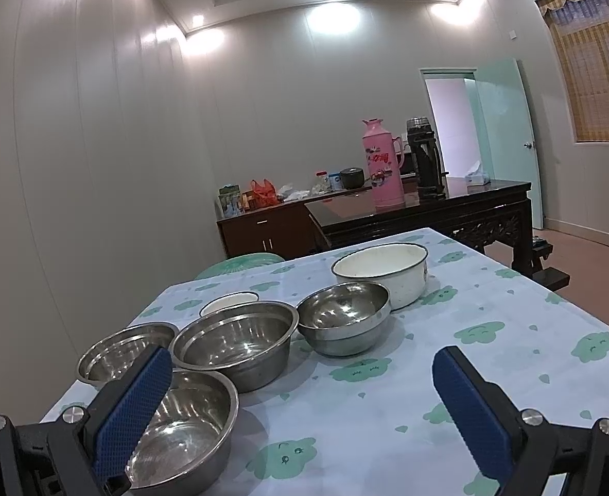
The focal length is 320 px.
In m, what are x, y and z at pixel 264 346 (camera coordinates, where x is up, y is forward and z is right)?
(-0.138, 0.428, -0.056)

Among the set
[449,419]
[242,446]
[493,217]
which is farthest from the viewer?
[493,217]

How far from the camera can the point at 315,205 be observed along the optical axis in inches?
68.60

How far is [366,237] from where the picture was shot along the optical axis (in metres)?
1.122

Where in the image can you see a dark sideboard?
(427, 210)

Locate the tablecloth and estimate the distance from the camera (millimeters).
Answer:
[400, 416], 259 millimeters

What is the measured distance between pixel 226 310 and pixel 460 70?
13.204 ft

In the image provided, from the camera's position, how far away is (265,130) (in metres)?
3.123

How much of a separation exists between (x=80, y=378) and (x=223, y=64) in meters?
3.455

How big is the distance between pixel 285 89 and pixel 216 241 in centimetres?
173.8

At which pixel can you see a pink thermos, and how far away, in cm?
[381,172], 120.5 cm

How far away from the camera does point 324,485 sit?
0.201 meters

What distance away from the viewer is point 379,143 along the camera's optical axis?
117.9 cm

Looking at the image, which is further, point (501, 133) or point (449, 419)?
point (501, 133)

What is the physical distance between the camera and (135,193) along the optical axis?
1.338 metres

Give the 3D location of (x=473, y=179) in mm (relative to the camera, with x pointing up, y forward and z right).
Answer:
(327, 1313, 793)

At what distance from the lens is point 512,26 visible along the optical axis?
7.319ft

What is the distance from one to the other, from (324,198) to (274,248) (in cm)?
68.5

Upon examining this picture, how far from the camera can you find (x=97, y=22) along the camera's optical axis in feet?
3.255

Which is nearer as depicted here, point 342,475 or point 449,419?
point 342,475
